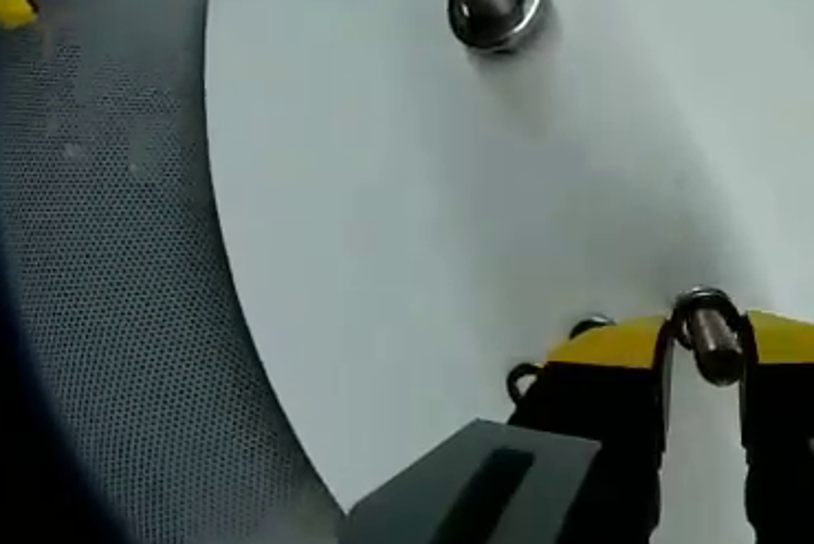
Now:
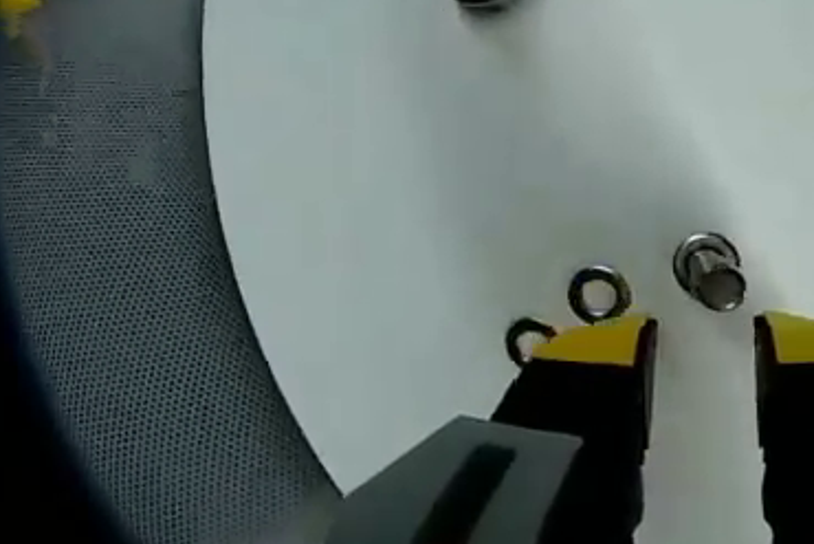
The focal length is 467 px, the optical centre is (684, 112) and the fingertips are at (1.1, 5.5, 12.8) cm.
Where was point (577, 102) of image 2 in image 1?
[586, 151]
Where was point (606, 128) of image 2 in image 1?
[614, 178]
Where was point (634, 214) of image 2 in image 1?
[638, 263]
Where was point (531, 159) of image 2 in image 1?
[537, 206]
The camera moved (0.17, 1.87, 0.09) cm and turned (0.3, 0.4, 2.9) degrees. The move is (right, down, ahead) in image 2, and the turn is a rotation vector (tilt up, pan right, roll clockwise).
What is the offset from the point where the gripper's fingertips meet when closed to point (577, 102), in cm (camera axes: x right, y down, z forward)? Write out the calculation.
Match in image 1: (586, 151)
Lens distortion: small
Without the rotation = (586, 151) rotated by (-0.3, -0.4, -2.9) degrees = (585, 159)
Parallax in y = 159 - 102 = 57 px
Pixels from centre = 159 - 112 = 47 px
Depth = (focal length * move down - pixels from centre * move ahead) / parallax = (467 * 1.87 - 47 * 0.09) / 57 = (873.29 - 4.23) / 57 = 869.06 / 57 = 15.2 cm
Right of the camera = (x - centre x) * depth / focal length = (577 - 684) * 15.2 / 467 = -3.5 cm
Down from the camera = (y - centre y) * depth / focal length = (102 - 112) * 15.2 / 467 = -0.3 cm
Offset = (right, down, depth) - fingertips = (-3.5, -0.3, 15.2) - (1.1, 5.5, 12.8) = (-4.6, -5.8, 2.4) cm
Between the fingers? no
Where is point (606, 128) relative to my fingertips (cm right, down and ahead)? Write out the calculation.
Match in image 1: (614, 178)
Lens distortion: small
Without the rotation = (614, 178) rotated by (-0.3, -0.4, -2.9) degrees = (614, 184)
Parallax in y = 184 - 128 = 56 px
Pixels from centre = 184 - 112 = 72 px
Depth = (focal length * move down - pixels from centre * move ahead) / parallax = (467 * 1.87 - 72 * 0.09) / 56 = (873.29 - 6.48) / 56 = 866.81 / 56 = 15.5 cm
Right of the camera = (x - centre x) * depth / focal length = (606 - 684) * 15.5 / 467 = -2.6 cm
Down from the camera = (y - centre y) * depth / focal length = (128 - 112) * 15.5 / 467 = 0.5 cm
Offset = (right, down, depth) - fingertips = (-2.6, 0.5, 15.5) - (1.1, 5.5, 12.8) = (-3.7, -5.0, 2.7) cm
Between the fingers? no
